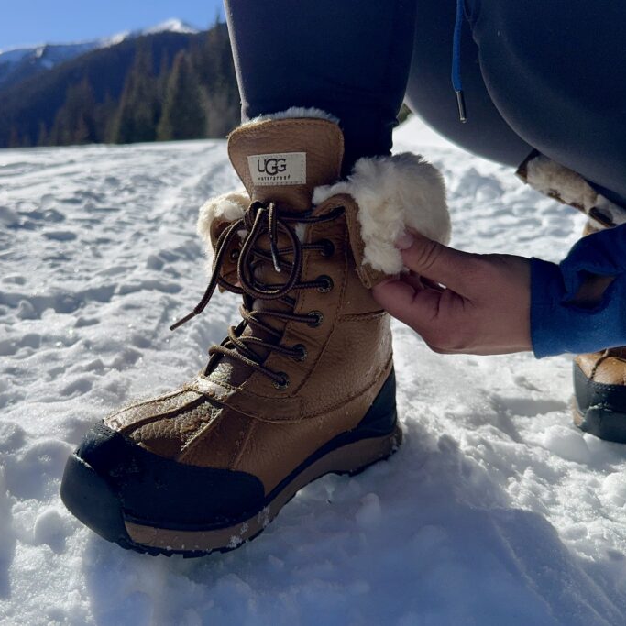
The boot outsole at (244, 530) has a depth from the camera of 17.3 inches.
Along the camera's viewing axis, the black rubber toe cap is 16.6 inches out.
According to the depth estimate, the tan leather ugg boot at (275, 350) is 18.8 inches from the camera.
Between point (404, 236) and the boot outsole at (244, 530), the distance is 8.9 inches.
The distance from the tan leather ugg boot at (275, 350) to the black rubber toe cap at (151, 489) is 5.1 inches.
